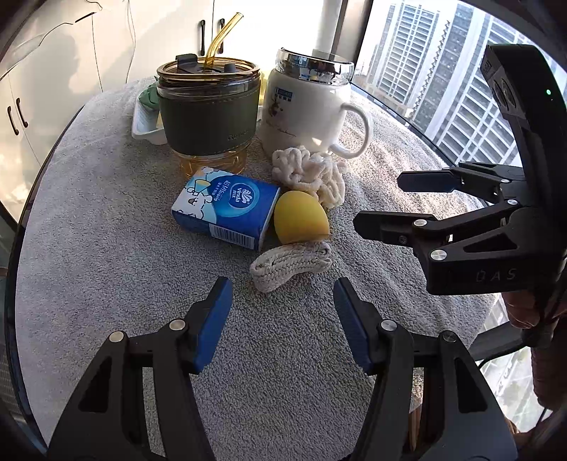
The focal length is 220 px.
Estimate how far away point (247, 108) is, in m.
0.15
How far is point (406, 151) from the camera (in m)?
0.30
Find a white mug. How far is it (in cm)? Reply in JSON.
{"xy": [306, 106], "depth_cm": 17.4}
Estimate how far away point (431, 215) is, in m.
0.10
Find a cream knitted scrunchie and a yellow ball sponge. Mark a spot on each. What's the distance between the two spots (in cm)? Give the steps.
Cream knitted scrunchie: at (278, 265), depth: about 13.8 cm
Yellow ball sponge: at (300, 220), depth: about 15.0 cm
Offset across the image: about 3.2 cm
Depth offset = 15.0 - 13.8 = 1.2 cm
Straight-line distance = sqrt(offset across the image^2 + depth offset^2) = sqrt(3.2^2 + 1.2^2) = 3.4 cm
